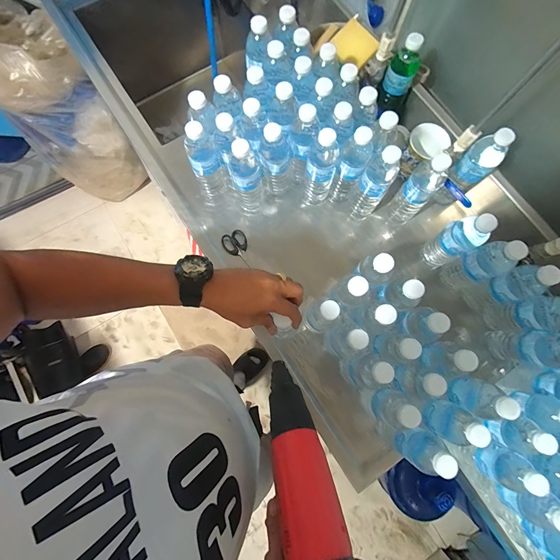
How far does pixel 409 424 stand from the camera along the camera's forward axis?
16.85 inches

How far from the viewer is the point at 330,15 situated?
28.95 inches

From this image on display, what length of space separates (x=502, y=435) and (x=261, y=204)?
2.147 feet

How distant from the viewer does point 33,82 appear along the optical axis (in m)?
0.904

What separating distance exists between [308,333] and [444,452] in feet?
1.010

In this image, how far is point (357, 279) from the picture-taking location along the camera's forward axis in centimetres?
47.8

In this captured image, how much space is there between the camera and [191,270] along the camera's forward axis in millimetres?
394

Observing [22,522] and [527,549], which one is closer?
[22,522]

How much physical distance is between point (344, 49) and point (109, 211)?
1372 millimetres

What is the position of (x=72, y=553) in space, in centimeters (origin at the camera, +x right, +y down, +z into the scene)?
(-12.7, 16.7, 18.1)

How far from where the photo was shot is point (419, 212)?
2.316 feet

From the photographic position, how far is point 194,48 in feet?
4.034

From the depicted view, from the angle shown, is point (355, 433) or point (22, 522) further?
point (355, 433)

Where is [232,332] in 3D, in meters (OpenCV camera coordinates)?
(-0.253, 0.277, 1.578)

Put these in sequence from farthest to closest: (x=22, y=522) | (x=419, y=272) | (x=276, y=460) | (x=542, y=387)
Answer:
(x=419, y=272), (x=542, y=387), (x=276, y=460), (x=22, y=522)

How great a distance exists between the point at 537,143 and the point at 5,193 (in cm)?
220.1

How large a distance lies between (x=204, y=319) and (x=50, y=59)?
116.9cm

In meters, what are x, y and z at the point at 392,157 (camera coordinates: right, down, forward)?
(0.197, -0.214, 0.521)

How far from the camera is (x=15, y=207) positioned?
1476 millimetres

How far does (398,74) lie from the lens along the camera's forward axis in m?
0.621

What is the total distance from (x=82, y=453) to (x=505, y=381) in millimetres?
733

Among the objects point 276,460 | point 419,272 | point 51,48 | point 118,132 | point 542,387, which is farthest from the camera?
point 118,132
